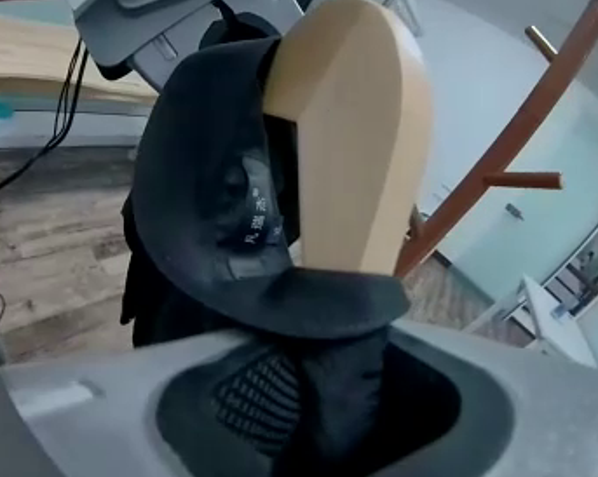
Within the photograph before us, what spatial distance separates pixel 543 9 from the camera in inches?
54.44

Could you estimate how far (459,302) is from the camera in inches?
97.73

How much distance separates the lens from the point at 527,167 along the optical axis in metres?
2.05

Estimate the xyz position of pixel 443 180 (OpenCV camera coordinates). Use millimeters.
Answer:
(1613, -615, 2609)

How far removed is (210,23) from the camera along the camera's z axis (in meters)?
0.11

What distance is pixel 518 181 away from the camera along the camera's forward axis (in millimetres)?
221

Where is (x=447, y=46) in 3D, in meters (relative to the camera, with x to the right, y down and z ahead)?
(1.626, -2.099, 2.129)

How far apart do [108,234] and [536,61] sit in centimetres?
386.9

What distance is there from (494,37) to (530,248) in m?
2.36

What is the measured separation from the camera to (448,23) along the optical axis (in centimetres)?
202.0

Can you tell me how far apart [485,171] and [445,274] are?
295.7 cm

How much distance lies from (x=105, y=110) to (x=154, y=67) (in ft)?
7.44

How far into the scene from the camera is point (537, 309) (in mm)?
1227

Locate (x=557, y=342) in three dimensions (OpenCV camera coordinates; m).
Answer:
(1.314, 0.622, 0.996)

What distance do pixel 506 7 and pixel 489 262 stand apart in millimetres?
2906

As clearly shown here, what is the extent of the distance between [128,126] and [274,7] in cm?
219.9

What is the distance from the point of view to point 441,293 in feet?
8.04

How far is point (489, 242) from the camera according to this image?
2.49 metres
